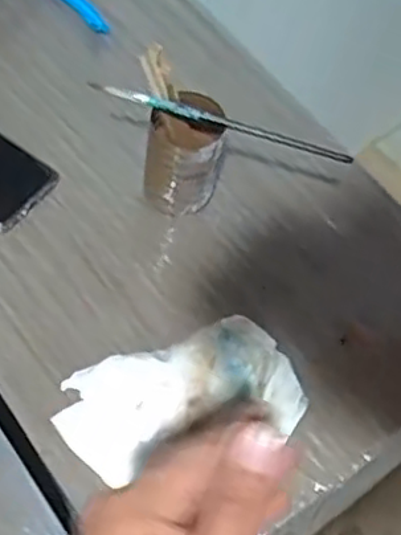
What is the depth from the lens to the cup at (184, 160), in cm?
64.4
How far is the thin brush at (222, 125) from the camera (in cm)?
60.4
